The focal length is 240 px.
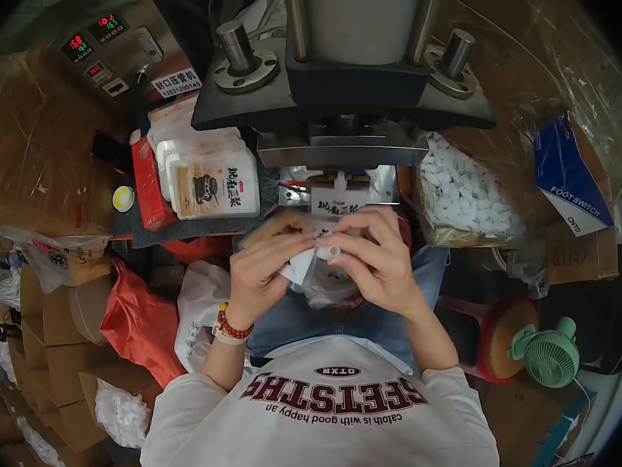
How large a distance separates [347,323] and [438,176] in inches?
15.12

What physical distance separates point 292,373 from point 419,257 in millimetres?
435

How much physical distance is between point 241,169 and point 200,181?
8.5 centimetres

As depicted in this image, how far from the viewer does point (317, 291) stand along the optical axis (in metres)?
0.582

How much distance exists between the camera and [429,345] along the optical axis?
0.288m

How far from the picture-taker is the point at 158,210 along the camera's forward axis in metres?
0.382

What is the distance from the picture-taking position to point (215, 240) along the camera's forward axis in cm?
76.1

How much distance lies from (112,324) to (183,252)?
1.107ft

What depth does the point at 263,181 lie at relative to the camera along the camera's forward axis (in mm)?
438

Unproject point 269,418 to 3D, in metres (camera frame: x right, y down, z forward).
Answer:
(-0.040, 0.191, 0.192)

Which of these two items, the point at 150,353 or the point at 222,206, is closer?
the point at 222,206

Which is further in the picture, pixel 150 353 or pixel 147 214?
pixel 150 353

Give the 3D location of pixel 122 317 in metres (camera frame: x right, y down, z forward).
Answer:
(-0.592, 0.262, 0.547)

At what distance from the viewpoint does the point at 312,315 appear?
542 millimetres

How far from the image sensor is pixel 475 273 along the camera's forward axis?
962 mm

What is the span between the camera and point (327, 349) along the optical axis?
0.349 metres

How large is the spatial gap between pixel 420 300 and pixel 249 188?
32.8cm

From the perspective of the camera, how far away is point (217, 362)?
0.310 metres

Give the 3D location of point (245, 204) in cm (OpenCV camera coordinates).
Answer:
(-11.7, -5.3, 42.0)

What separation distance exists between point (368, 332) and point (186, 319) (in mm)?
467
